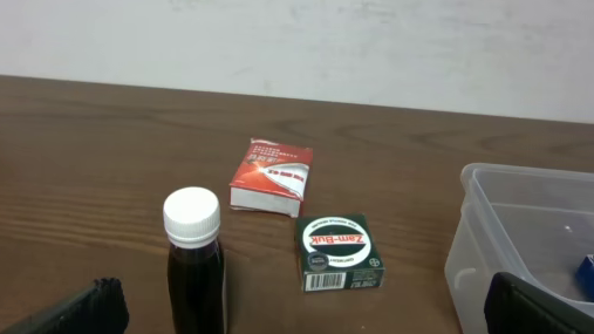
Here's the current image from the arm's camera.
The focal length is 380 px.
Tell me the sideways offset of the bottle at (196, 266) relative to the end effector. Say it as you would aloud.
two inches left

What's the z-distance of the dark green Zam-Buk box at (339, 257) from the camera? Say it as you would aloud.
twelve inches

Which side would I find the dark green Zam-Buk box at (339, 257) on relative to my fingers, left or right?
right

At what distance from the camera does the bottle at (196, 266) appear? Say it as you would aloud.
eight inches

